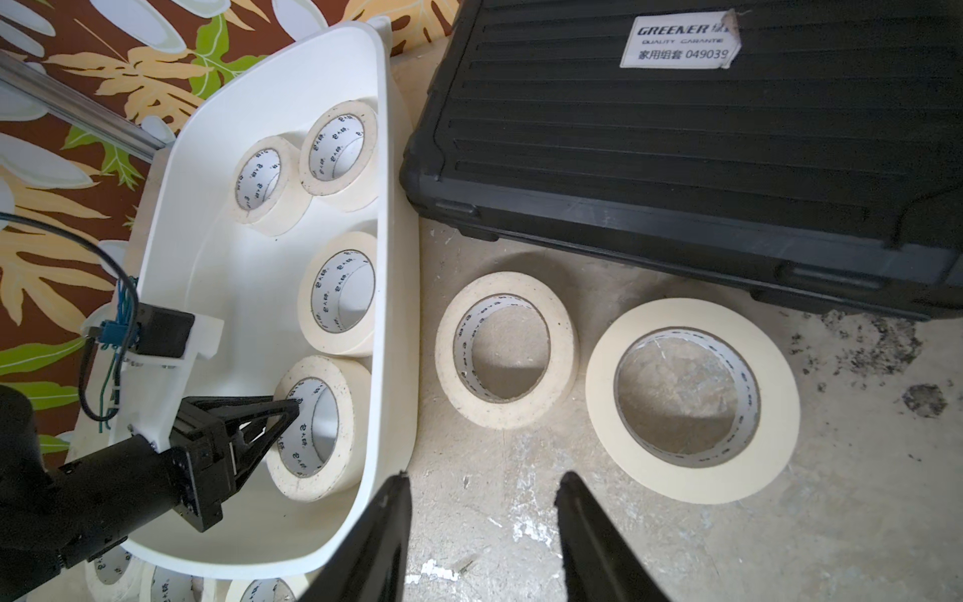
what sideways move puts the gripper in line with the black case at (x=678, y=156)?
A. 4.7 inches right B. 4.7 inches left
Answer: A.
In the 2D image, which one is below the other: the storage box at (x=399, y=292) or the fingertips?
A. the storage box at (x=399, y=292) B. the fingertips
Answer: B.
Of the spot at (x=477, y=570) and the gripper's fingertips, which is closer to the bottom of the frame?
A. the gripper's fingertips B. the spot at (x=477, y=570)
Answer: B.
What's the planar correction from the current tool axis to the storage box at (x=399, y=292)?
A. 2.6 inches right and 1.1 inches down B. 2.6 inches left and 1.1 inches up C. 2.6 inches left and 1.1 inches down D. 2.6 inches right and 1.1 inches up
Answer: C.
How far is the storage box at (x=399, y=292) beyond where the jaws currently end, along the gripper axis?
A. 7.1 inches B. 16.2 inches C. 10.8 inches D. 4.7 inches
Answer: A.
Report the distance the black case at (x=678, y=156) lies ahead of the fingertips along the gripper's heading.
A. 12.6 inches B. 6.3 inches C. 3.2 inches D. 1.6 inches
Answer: B.
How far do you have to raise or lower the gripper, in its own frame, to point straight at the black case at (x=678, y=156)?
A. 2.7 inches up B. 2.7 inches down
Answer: A.
